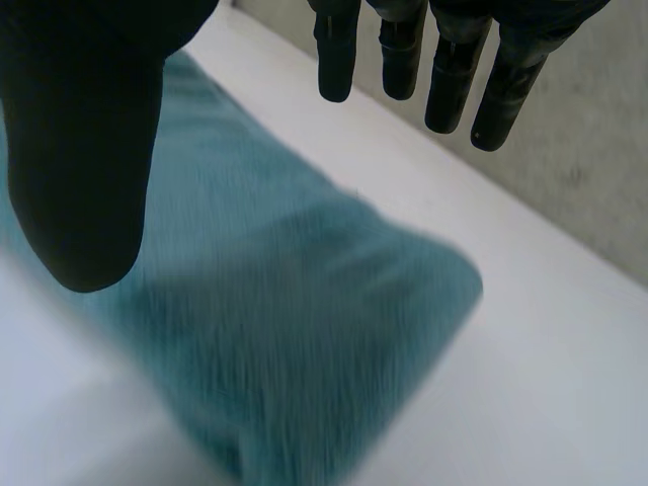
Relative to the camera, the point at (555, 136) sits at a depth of 56.7 centimeters.
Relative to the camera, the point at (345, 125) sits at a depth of 59.6 centimeters.
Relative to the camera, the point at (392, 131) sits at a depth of 64.9 centimeters.
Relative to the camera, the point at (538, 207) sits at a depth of 60.0 centimeters.
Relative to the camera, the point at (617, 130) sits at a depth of 52.3 centimeters.
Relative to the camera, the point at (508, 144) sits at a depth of 60.6 centimeters.
